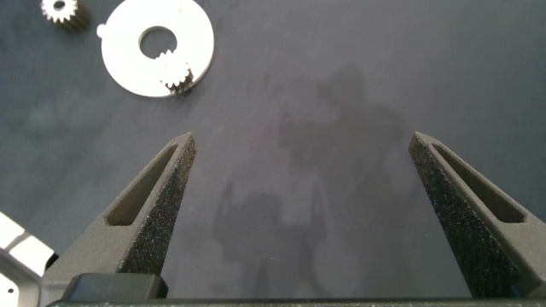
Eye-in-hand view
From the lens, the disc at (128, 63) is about 343 mm away.
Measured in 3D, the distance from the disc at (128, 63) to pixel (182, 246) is 235 mm.
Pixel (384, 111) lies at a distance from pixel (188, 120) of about 248 mm.
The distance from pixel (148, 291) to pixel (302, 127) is 300 mm.
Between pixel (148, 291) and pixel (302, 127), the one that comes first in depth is pixel (148, 291).
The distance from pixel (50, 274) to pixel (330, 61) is 353 mm.
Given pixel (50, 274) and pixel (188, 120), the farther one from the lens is pixel (188, 120).
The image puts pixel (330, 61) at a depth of 361 mm.
